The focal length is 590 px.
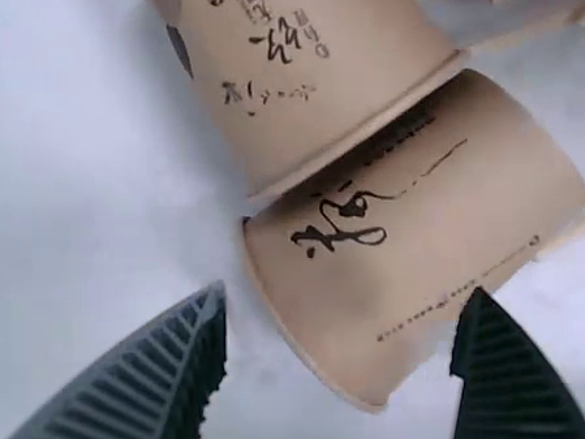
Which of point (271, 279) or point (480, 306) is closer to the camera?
point (480, 306)

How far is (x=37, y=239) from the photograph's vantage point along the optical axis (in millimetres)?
240

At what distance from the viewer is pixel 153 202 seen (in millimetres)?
229

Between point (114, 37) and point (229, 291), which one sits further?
point (229, 291)

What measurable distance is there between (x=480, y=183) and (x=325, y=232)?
0.042 m

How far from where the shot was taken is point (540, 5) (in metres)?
0.192

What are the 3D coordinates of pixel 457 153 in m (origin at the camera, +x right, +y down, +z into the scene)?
(0.043, -0.017, 0.155)

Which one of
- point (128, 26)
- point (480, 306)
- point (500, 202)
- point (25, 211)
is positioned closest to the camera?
point (480, 306)

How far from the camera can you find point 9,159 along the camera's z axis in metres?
0.229

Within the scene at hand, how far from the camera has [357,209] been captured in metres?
0.158

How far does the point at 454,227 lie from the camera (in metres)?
0.153

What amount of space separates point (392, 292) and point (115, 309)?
139mm

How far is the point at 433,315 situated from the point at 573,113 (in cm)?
9.5

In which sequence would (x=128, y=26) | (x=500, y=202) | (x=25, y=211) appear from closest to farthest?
(x=500, y=202) < (x=128, y=26) < (x=25, y=211)

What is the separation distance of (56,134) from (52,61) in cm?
2.8

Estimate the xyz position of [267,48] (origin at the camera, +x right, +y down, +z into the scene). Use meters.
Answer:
(-0.006, -0.042, 0.142)

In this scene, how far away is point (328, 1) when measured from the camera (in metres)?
0.141

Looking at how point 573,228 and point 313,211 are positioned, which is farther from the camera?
point 573,228

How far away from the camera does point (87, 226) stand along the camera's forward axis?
0.235 meters

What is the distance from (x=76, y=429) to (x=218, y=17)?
0.101m

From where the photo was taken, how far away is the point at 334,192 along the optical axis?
0.541 ft

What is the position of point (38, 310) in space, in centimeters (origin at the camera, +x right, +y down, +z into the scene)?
(-11.0, 3.9, 25.1)

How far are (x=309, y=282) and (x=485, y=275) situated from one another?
0.046m
